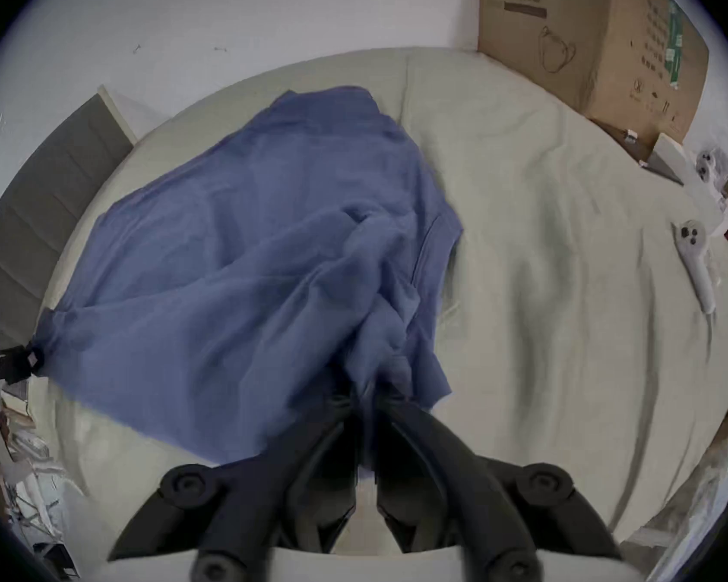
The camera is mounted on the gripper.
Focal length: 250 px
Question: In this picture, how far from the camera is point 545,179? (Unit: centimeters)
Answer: 18.3cm

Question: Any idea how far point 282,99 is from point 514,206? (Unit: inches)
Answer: 11.5in

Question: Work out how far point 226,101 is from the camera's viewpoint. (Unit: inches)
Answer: 18.3in

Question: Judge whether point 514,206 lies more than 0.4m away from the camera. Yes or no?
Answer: No

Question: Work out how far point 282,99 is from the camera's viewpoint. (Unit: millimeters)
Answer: 236mm

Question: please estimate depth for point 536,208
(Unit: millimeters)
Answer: 168mm

